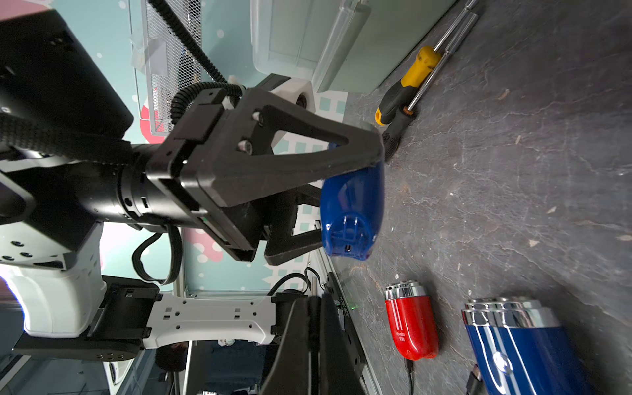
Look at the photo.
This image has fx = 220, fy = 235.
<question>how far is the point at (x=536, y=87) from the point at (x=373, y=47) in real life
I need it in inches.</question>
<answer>7.2 in</answer>
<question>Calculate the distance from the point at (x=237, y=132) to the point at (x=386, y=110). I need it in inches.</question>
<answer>10.2 in</answer>
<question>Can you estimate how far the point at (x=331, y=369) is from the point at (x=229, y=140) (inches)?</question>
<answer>3.5 in</answer>
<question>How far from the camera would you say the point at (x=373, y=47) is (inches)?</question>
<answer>11.4 in</answer>
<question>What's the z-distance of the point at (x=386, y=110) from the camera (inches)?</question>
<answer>12.1 in</answer>
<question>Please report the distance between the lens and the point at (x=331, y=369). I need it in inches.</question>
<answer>2.4 in</answer>
